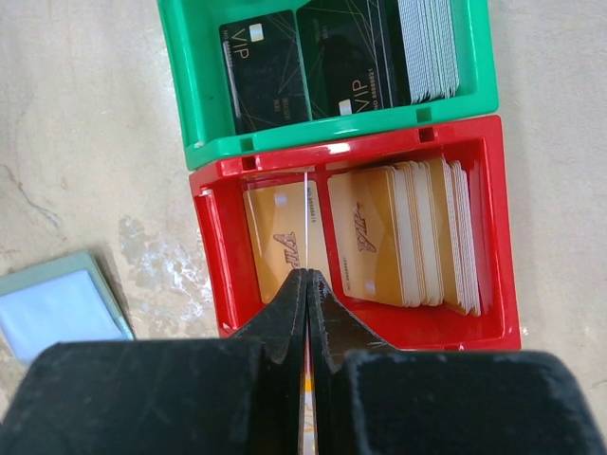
Operator: is the camera less than 20 in away from the spot at pixel 188,20
Answer yes or no.
Robot: Yes.
Operator: Give a pixel on a red bin, and its distance along the optical axis in inches. (Use 'unknown' if it's out of view.)
Robot: 498,237, 7.3 in
